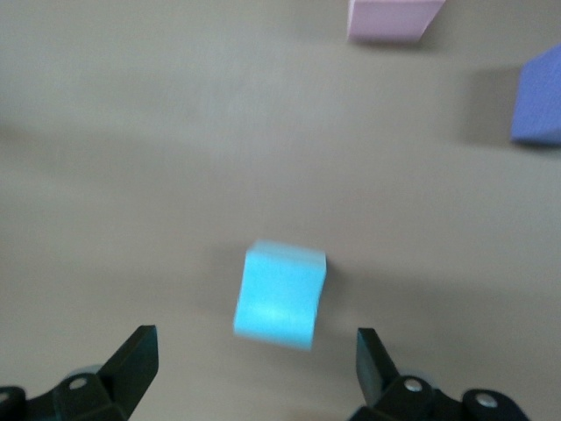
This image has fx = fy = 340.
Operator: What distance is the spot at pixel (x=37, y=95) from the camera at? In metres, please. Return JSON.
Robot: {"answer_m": 0.322}
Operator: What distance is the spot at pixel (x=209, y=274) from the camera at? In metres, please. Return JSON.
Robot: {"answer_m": 0.318}
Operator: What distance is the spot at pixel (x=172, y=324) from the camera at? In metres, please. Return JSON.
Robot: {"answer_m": 0.326}
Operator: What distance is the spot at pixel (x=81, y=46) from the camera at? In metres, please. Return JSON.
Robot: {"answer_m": 0.313}
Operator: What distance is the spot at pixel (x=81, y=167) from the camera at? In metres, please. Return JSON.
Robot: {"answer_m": 0.323}
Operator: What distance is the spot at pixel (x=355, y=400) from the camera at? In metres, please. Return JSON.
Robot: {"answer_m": 0.312}
